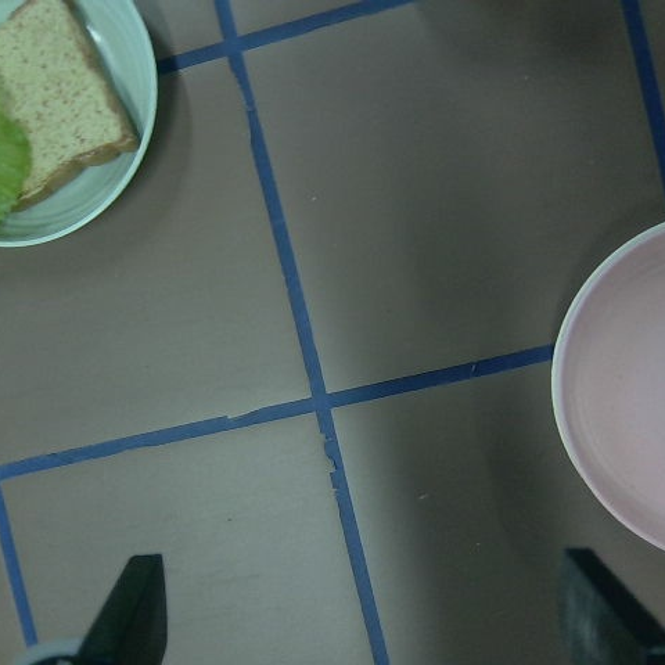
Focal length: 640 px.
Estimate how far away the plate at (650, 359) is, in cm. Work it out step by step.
Physical size ≈ 18.0 cm
Opposite edges: (649, 230), (649, 541)
Size in the image = 541 - 230 = 311 px
Depth = focal length × physical size / size in the image = 640 × 18.0 / 311 = 37.0 cm
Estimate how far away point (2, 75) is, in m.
0.414
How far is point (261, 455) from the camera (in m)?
0.430
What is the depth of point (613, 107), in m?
0.395
